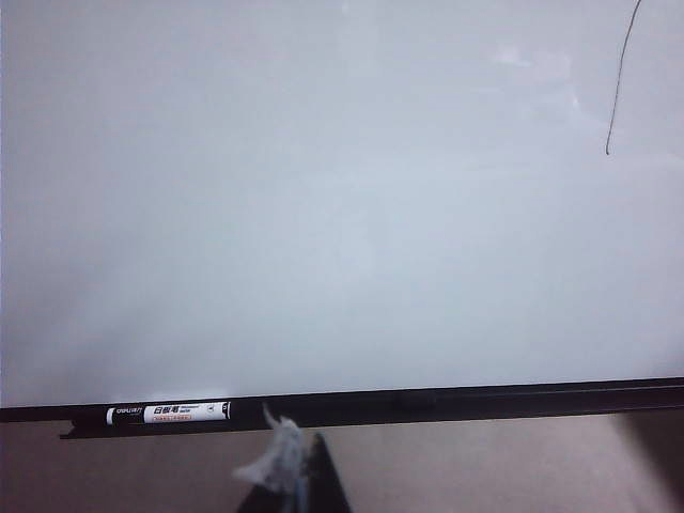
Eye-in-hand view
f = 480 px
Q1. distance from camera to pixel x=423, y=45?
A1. 32.9 cm

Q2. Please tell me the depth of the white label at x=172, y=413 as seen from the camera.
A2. 44.4 cm

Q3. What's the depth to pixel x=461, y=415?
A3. 44.4 cm

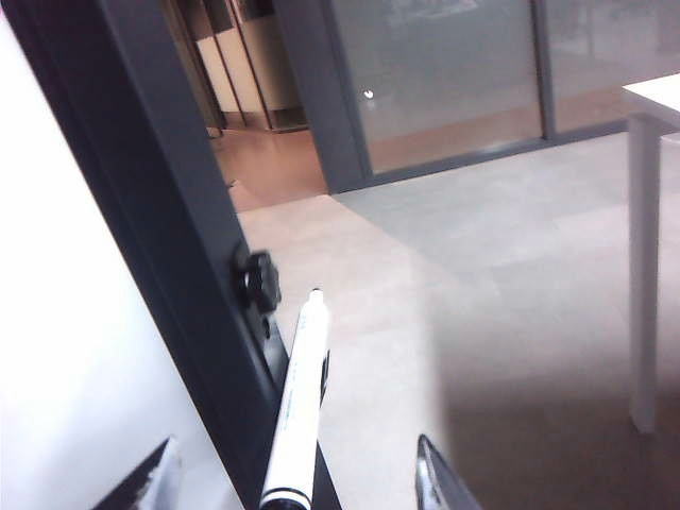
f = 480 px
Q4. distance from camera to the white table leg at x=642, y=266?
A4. 94.5 cm

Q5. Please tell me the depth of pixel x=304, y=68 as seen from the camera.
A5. 264.2 cm

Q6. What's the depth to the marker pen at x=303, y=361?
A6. 20.4 cm

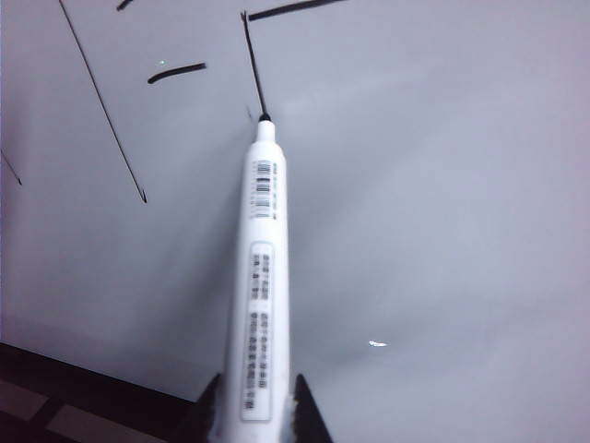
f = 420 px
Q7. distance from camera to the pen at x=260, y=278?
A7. 10.4 cm

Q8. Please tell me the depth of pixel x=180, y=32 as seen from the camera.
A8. 15.3 cm

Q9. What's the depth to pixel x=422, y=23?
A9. 12.4 cm

